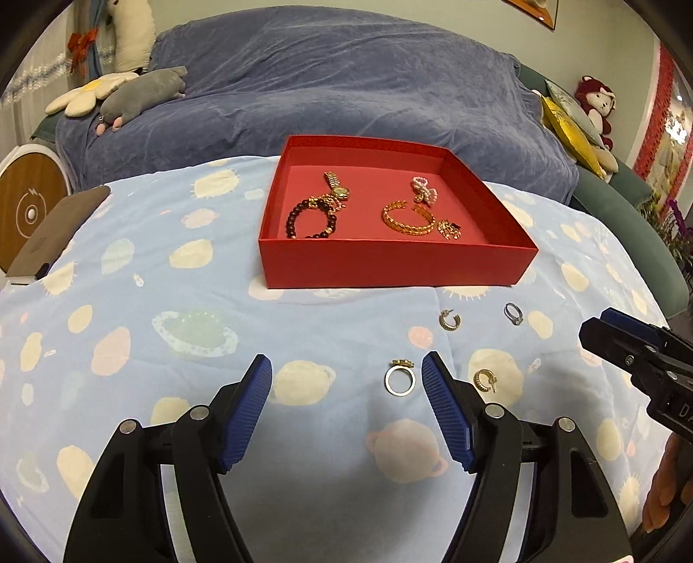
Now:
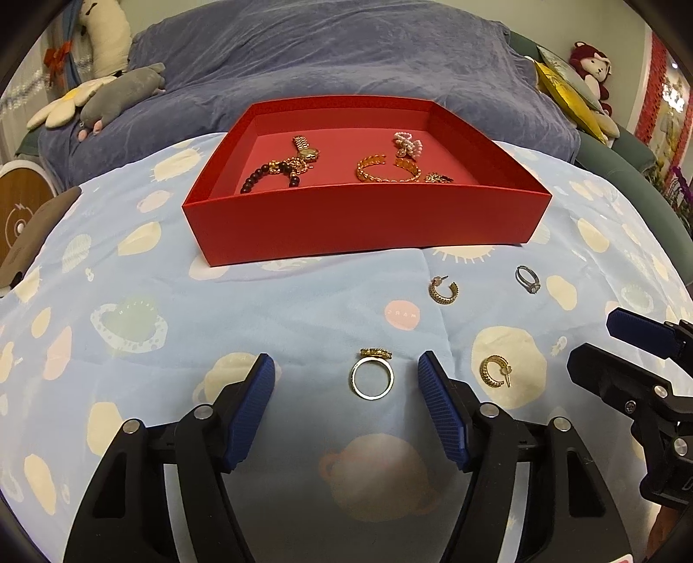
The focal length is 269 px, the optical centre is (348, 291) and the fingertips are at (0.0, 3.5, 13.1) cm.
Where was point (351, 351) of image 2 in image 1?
[385, 361]
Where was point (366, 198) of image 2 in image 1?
[395, 250]
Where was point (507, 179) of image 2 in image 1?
[504, 232]
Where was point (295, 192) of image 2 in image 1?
[344, 242]
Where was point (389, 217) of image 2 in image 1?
[414, 264]
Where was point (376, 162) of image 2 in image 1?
[398, 206]
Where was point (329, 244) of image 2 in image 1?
[365, 280]
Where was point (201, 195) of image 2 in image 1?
[265, 230]
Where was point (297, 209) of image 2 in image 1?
[344, 254]
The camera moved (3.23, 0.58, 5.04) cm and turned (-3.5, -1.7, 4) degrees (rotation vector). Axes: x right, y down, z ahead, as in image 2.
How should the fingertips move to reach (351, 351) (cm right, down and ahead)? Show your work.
Same point in image 1: (385, 361)
Lens distortion: small
With the camera's turn undone = (385, 361) rotated by (3.5, 1.7, -4) degrees = (397, 341)
Disparity in x = 397 - 351 = 46 px
Pixels from centre = 397 - 348 = 49 px
Depth = (focal length * move right - pixels from centre * move ahead) / disparity = (269 * 3.23 - 49 * 5.04) / 46 = (868.87 - 246.96) / 46 = 621.91 / 46 = 13.5 cm
Right of the camera = (x - centre x) * depth / focal length = (351 - 348) * 13.5 / 269 = 0.2 cm
Down from the camera = (y - centre y) * depth / focal length = (351 - 291) * 13.5 / 269 = 3.0 cm
From the fingertips = (right, down, depth) - fingertips = (0.2, 3.0, 13.5) - (0.0, 3.5, 13.1) = (0.2, -0.5, 0.4) cm
Would closing now pinch that exact spot? maybe
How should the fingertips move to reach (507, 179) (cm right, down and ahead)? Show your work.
Same point in image 1: (504, 232)
Lens distortion: too large to triangulate
Depth ≈ 18.9 cm
Right of the camera ≈ 13.8 cm
Down from the camera ≈ -9.7 cm
From the fingertips = (right, down, depth) - fingertips = (13.8, -9.7, 18.9) - (0.0, 3.5, 13.1) = (13.8, -13.2, 5.8) cm
Would closing now pinch that exact spot? no
